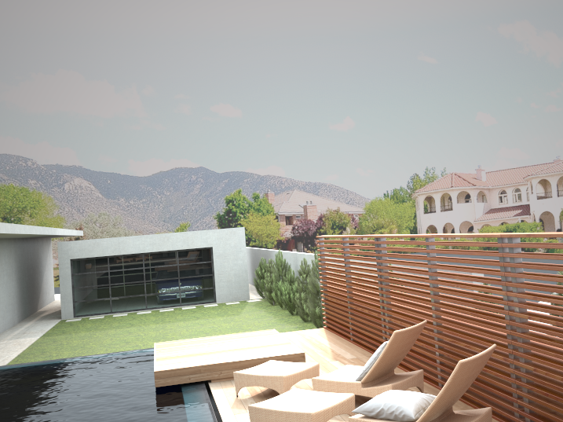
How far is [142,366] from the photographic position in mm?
11016

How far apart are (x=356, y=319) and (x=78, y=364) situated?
15.1ft

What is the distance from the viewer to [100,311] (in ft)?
85.2

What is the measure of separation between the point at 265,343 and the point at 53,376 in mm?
3293

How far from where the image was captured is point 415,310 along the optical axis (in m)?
8.66

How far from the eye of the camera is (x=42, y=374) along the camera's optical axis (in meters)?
11.1

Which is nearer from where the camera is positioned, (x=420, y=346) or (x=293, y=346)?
(x=420, y=346)

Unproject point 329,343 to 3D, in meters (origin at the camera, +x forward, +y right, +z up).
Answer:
(11.54, 0.80, -2.17)

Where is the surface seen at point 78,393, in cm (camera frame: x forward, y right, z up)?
(950, -268, -241)

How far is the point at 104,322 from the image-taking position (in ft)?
76.8

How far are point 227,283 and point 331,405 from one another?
20339 mm

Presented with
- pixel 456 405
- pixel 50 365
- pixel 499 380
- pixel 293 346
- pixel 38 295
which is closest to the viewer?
pixel 499 380

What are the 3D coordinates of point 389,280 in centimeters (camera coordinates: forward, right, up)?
(927, 145, -93)

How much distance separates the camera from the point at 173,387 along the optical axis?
365 inches

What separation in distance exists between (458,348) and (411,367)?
1.49m

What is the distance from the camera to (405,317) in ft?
28.6

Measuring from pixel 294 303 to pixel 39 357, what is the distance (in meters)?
7.07

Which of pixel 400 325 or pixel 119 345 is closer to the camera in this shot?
pixel 400 325

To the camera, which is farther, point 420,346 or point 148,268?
point 148,268

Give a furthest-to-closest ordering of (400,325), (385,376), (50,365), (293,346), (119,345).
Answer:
(119,345) → (50,365) → (293,346) → (400,325) → (385,376)

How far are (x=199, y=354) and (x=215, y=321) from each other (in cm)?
1095

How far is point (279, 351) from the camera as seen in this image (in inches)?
385

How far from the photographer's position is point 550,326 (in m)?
5.65
